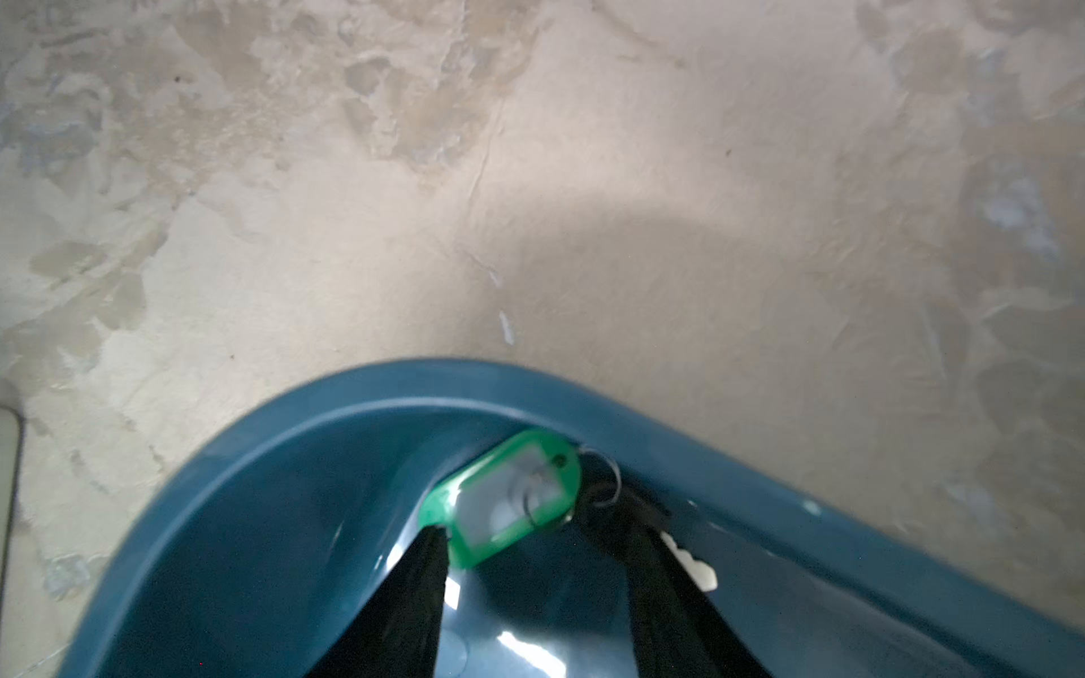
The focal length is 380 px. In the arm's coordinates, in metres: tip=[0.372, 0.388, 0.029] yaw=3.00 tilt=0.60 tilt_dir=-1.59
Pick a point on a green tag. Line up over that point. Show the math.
Green tag: at (517, 488)
Where the gripper would land: (540, 539)
Offset right in the image ≈ -0.006 m
Offset up in the image ≈ 0.013 m
Image right, in the arm's axes = (cos(yaw), sin(yaw)) = (cos(3.00), sin(3.00)) = (-0.990, 0.141)
Image up, in the arm's axes = (-sin(yaw), cos(yaw)) = (-0.141, -0.990)
Move = offset right * image right + offset up * image up = -0.006 * (-0.990, 0.141) + 0.013 * (-0.141, -0.990) = (0.004, -0.014) m
Target = tip + move = (0.372, 0.388) + (0.004, -0.014) = (0.376, 0.374) m
Length of the move = sqrt(0.004^2 + (-0.014)^2) = 0.015 m
Lined up before the move (within 0.02 m)? 0.015 < 0.02, so yes
